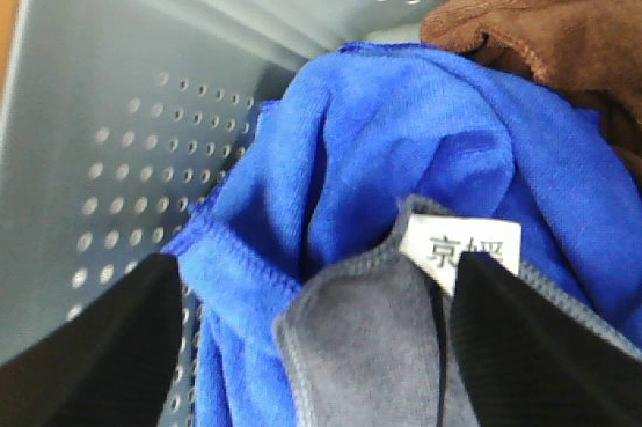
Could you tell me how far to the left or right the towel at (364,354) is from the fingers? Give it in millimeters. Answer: It's 15 mm to the right.
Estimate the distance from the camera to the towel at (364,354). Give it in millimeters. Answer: It's 167 mm away.
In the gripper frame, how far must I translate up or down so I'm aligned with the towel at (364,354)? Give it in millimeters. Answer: Nudge it 44 mm down.
